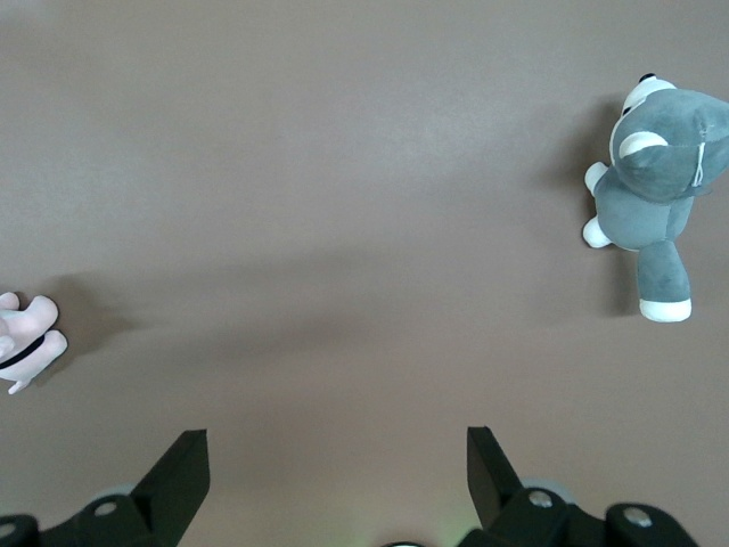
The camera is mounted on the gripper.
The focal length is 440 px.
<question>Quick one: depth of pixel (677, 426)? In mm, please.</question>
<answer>Roughly 644 mm</answer>
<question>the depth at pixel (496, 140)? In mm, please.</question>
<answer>Roughly 576 mm</answer>
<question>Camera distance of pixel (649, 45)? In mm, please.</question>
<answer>Roughly 546 mm</answer>
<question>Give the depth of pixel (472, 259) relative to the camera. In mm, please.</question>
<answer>Roughly 607 mm</answer>
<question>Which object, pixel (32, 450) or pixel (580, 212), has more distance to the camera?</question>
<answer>Pixel (32, 450)</answer>
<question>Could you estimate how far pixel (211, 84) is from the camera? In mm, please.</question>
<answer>Roughly 575 mm</answer>
